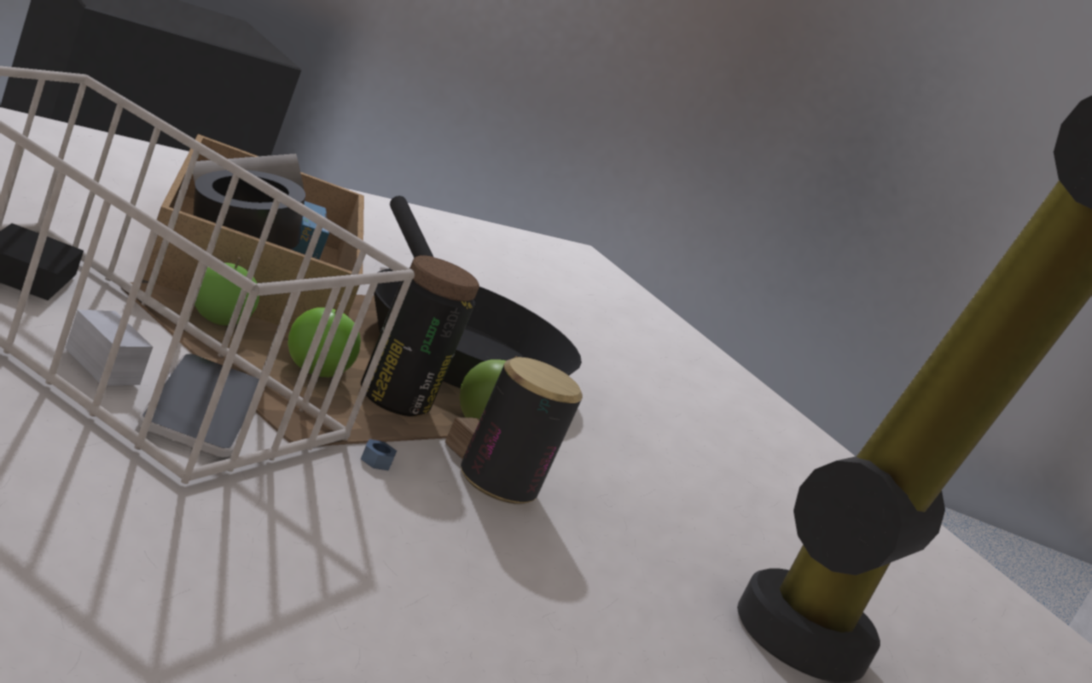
Question: Give the depth of the jar @ (422, 337) relative to the camera.
Answer: In this image, the depth of the jar @ (422, 337) is roughly 1.23m.

Question: Give the depth of the nut @ (378, 454) relative to the camera.
Answer: In this image, the depth of the nut @ (378, 454) is roughly 1.14m.

Question: Give the depth of the can @ (520, 430) relative to the camera.
Answer: In this image, the depth of the can @ (520, 430) is roughly 1.16m.

Question: Give the depth of the point at (237, 364) relative to the camera.
Answer: In this image, the depth of the point at (237, 364) is roughly 1.21m.

Question: Give the depth of the block @ (98, 342) relative to the camera.
Answer: In this image, the depth of the block @ (98, 342) is roughly 1.08m.

